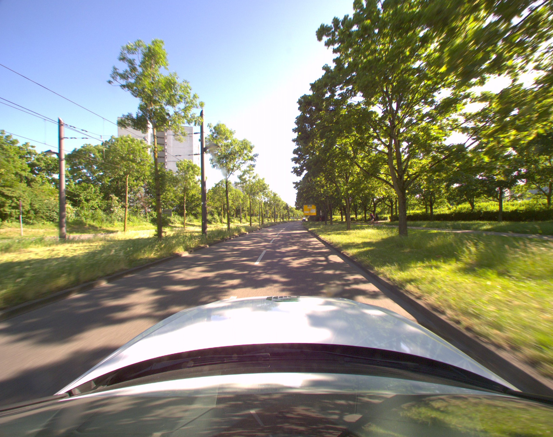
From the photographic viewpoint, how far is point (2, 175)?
1938 centimetres

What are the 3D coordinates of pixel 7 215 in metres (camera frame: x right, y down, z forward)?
(-26.93, -0.15, 20.41)

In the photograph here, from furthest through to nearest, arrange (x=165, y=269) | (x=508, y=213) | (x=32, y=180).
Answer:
(x=32, y=180) → (x=508, y=213) → (x=165, y=269)

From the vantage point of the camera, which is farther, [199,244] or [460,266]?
[199,244]

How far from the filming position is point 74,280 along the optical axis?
14.9ft

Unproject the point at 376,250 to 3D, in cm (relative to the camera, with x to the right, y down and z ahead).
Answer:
(370, 127, 794)

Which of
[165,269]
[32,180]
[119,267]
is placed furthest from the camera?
[32,180]

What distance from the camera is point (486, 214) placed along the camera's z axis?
91.8ft

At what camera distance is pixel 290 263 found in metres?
6.98

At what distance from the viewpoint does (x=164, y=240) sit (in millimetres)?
8498

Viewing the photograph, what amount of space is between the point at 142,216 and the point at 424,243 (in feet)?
150

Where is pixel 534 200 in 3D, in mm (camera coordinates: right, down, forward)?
(31657, -2099, 25752)

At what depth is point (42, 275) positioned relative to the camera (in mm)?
4109

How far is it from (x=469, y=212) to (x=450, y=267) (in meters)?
34.0

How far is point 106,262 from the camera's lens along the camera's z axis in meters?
5.63

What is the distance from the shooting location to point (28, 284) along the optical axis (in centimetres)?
376

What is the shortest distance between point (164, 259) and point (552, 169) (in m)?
37.0

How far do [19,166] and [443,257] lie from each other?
42757 millimetres

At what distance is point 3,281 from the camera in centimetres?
391

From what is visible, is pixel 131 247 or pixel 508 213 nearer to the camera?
pixel 131 247

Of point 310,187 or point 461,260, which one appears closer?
point 461,260

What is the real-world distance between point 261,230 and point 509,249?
23676mm

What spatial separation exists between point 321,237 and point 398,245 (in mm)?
5961
